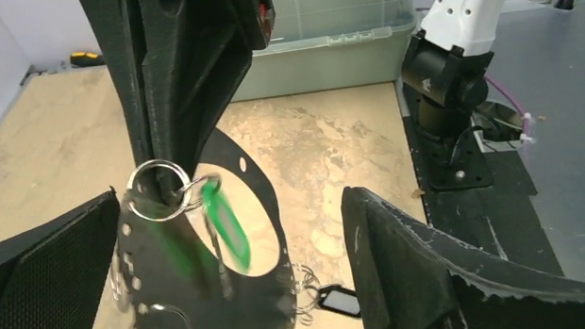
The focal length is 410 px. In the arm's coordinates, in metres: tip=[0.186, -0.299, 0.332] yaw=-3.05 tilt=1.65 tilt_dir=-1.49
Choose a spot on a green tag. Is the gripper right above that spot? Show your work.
Green tag: at (223, 217)
Going straight down, the gripper lands: below the image
Gap right in the image ≈ -0.013 m
Gap up in the image ≈ 0.010 m
Image right, in the arm's axes = (cos(yaw), sin(yaw)) = (cos(-3.05), sin(-3.05)) = (-0.996, -0.091)
Image up, in the arm's axes = (-sin(yaw), cos(yaw)) = (0.091, -0.996)
Move = gap right × image right + gap up × image up = -0.013 × (-0.996, -0.091) + 0.010 × (0.091, -0.996) = (0.014, -0.009) m
Target = tip + move = (0.186, -0.299) + (0.014, -0.009) = (0.200, -0.308) m
Length of the move = √(0.014² + (-0.009)²) = 0.017 m
Lined up (within 0.02 m)? 0.017 < 0.02, so yes
